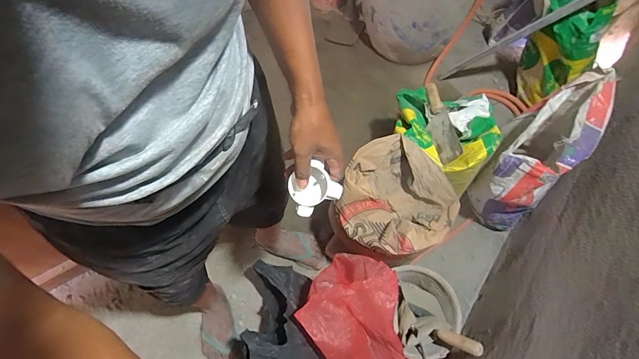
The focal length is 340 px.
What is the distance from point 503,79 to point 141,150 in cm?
162.2

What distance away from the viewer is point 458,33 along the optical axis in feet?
4.654

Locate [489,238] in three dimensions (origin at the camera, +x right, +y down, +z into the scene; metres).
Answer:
(0.594, 0.208, 1.181)

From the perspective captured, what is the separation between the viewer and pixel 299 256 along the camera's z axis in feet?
3.724

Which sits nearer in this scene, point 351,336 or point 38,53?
point 38,53

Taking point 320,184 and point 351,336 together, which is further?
point 351,336

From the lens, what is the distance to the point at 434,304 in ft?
3.411

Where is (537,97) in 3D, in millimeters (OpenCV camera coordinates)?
(824, -309, 1279)

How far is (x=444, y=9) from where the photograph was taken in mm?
1237

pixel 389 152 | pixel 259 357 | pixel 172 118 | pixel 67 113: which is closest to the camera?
pixel 67 113

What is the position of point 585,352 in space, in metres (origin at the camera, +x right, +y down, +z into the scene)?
(0.405, 0.263, 0.515)

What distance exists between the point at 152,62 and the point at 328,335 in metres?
0.759

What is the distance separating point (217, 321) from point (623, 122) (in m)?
1.265

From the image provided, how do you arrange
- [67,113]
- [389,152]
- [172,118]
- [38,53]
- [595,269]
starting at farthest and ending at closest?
1. [389,152]
2. [595,269]
3. [172,118]
4. [67,113]
5. [38,53]

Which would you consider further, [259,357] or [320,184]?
[259,357]

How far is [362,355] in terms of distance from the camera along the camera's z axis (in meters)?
0.856

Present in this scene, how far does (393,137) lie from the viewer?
35.05 inches

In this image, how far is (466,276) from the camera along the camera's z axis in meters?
1.156

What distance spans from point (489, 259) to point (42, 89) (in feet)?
4.162

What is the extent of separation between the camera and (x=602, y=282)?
585 mm

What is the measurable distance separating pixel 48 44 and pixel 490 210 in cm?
113.3

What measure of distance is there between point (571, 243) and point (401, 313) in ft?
1.429

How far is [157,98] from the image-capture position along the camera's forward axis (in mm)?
263
